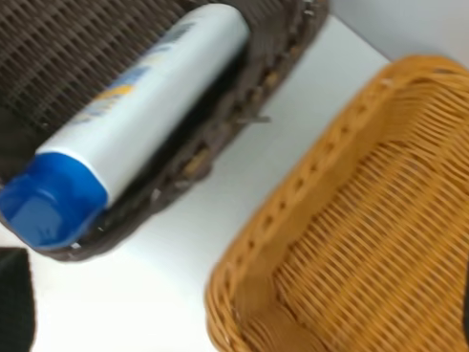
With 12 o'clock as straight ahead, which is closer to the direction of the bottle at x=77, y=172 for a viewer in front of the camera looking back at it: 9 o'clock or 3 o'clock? 3 o'clock
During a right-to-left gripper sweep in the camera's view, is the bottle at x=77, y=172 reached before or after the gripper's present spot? after
